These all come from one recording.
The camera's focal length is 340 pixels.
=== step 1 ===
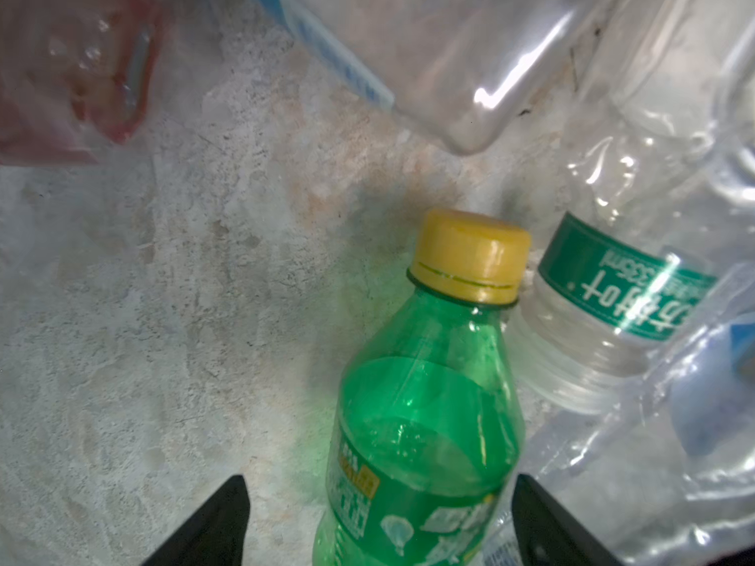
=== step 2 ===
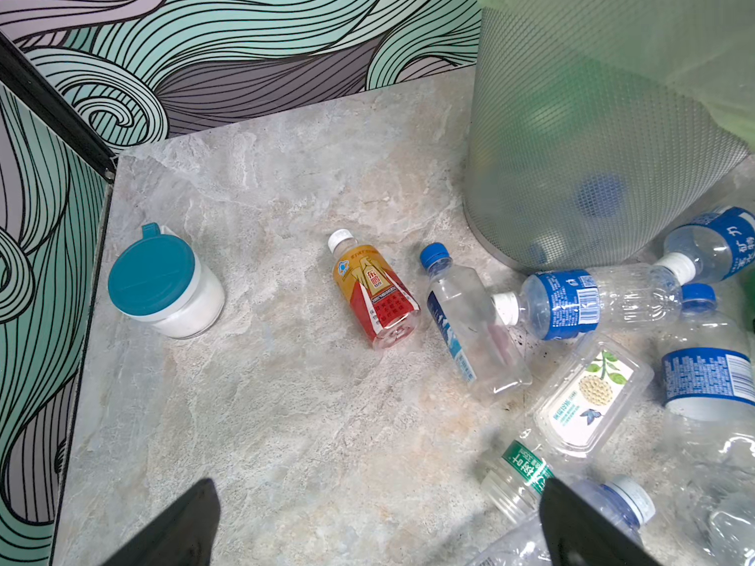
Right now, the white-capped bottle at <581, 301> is two hundred eighty-one millimetres from the gripper tips.
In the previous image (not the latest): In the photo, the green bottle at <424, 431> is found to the right of the gripper.
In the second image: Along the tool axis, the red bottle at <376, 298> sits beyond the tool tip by two hundred thirty millimetres.
